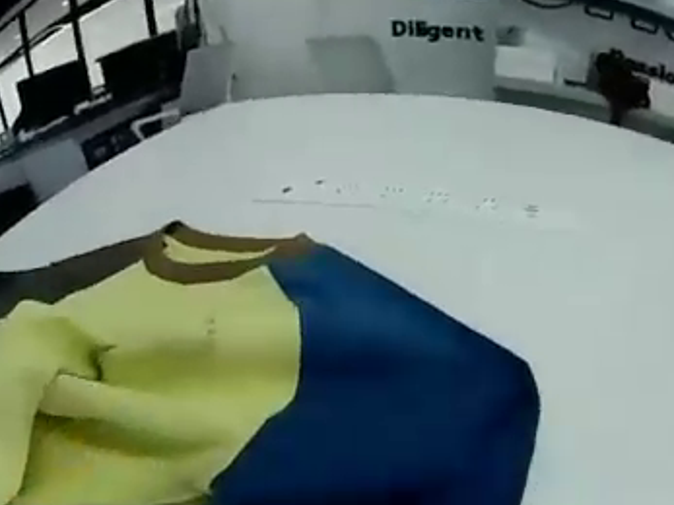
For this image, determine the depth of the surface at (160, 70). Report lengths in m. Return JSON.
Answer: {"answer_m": 2.20}
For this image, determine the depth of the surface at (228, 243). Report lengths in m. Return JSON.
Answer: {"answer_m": 0.31}
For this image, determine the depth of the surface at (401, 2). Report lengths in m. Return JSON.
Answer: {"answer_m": 2.12}
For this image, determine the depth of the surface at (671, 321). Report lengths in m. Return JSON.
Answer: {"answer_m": 0.20}
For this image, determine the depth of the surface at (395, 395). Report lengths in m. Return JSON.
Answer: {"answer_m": 0.17}
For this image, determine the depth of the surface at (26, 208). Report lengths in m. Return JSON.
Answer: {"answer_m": 1.92}
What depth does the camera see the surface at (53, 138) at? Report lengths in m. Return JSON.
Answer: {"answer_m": 1.72}
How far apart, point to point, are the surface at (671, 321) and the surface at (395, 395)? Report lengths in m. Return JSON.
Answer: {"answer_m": 0.20}
